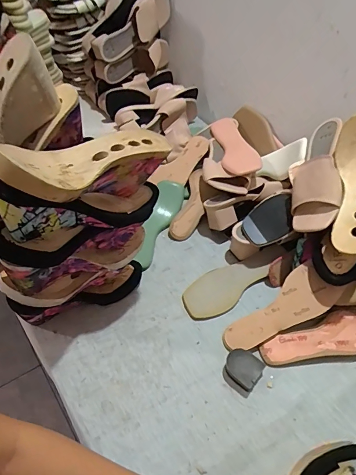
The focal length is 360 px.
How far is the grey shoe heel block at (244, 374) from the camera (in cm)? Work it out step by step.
Endpoints: (227, 356), (259, 380)
Real size ≈ 6.7 cm
Size in the image = √((259 − 227)² + (380 − 356)²) = 40 px
Depth = focal length × real size / size in the image = 360 × 6.7 / 40 = 60.3 cm
